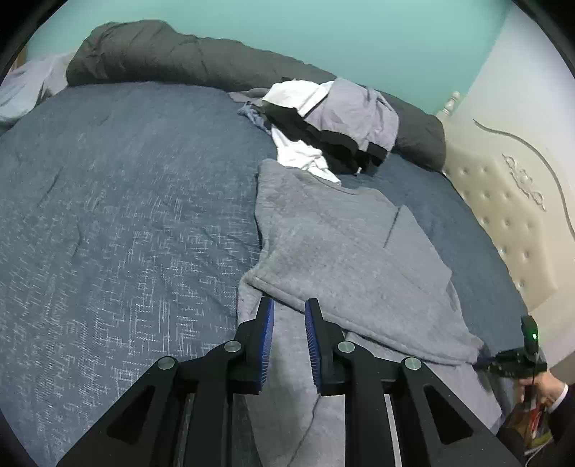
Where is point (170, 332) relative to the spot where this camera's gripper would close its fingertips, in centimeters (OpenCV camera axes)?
(-10.6, 4.5, 3.8)

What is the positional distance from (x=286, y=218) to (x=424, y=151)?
99.3 cm

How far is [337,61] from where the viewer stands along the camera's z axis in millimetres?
799

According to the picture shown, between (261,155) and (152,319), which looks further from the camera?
(261,155)

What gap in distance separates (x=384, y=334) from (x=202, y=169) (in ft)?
1.204

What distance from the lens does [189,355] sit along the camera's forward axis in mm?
164

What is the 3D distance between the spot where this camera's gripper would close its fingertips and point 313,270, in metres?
0.138

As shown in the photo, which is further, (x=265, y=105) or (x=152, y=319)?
(x=265, y=105)

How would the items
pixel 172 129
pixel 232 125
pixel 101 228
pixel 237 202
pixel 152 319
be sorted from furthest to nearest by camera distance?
1. pixel 232 125
2. pixel 172 129
3. pixel 237 202
4. pixel 101 228
5. pixel 152 319

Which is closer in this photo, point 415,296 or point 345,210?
point 415,296

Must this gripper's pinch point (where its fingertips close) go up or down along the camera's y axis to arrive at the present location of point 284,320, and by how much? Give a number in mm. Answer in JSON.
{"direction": "down", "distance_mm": 43}

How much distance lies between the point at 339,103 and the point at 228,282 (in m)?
0.521

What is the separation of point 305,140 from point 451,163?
1098mm

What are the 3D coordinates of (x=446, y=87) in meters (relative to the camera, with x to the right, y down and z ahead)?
(1.011, -1.002, 0.856)

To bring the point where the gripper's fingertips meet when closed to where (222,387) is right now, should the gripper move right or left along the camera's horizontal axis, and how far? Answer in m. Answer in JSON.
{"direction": "left", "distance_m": 0.020}

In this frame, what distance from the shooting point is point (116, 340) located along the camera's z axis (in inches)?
5.46

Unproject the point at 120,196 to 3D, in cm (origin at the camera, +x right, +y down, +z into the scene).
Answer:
(-22.5, -6.6, 23.0)

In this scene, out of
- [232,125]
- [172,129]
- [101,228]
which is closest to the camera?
[101,228]

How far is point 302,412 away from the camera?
0.164m

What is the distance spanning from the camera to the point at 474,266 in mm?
555

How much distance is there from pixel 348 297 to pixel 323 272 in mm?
45

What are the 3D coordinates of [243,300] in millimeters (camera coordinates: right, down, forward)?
(-43, 53, 201)

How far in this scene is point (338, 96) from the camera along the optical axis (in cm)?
49.3

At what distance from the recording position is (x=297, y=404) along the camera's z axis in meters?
0.168

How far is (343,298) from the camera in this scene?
0.853 ft

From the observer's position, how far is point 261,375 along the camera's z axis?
0.229ft

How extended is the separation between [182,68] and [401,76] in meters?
1.112
